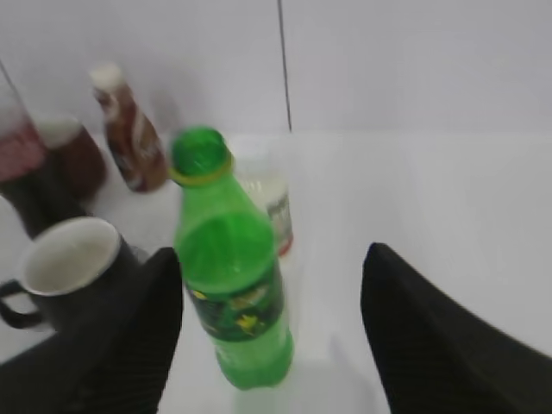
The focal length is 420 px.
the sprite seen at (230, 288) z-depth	7 inches
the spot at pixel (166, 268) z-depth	4 inches
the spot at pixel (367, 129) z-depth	19 inches
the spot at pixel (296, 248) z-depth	14 inches
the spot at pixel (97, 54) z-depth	19 inches
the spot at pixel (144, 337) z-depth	4 inches
